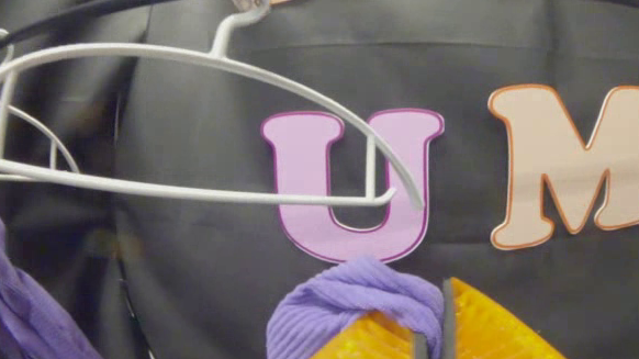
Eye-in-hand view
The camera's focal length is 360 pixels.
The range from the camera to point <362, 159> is 56.9 cm.
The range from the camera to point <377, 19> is 55.4 cm.
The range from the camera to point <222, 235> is 63.3 cm.
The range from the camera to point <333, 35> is 57.5 cm.
